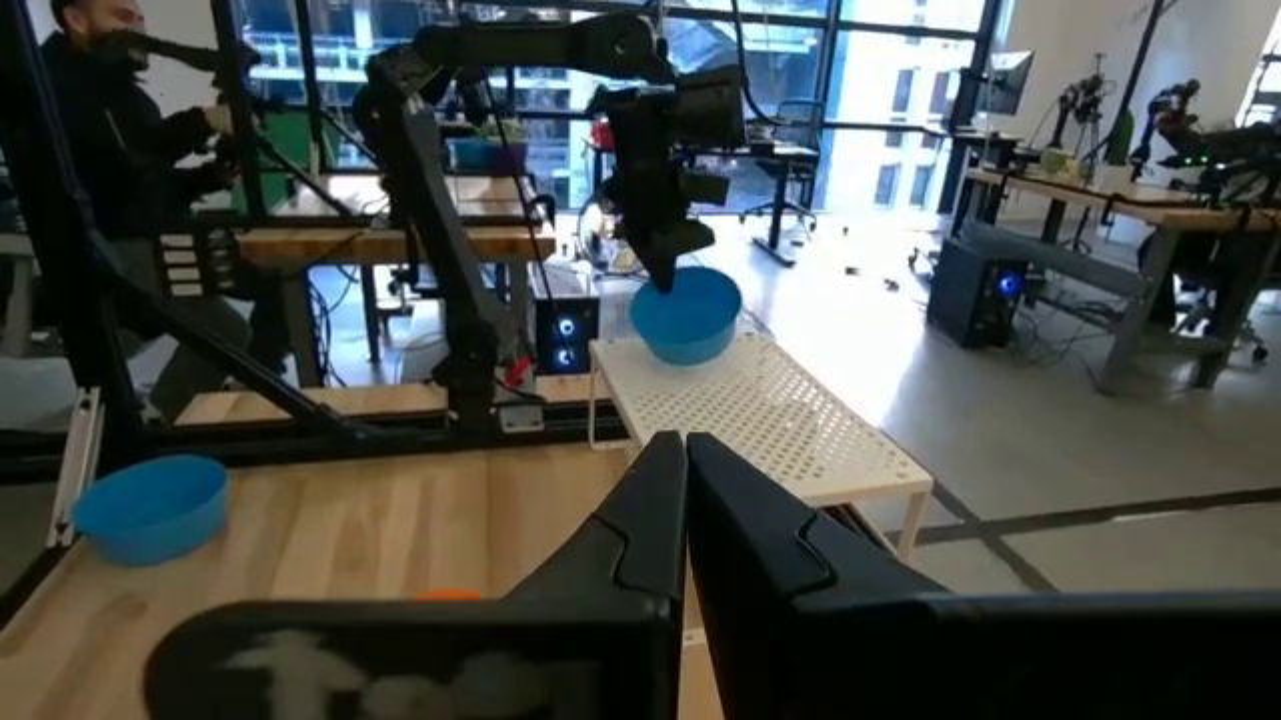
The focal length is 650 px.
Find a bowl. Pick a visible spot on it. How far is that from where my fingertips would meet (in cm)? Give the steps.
Where the fingertips would meet: pixel (700, 465), depth ≈ 10.9 cm
Bowl: pixel (687, 317), depth ≈ 74.5 cm
Ahead = object depth − fingertip depth = 74.5 − 10.9 = 63.6 cm
Right of the fingertips ≈ 4.7 cm
Down from the fingertips ≈ -6.2 cm
Total distance = √(ahead² + right² + down²) = √(63.6² + 4.7² + (-6.2)²) = 64.1 cm
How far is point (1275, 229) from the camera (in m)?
2.760
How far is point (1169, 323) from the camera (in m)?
3.092
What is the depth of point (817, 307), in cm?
398.1
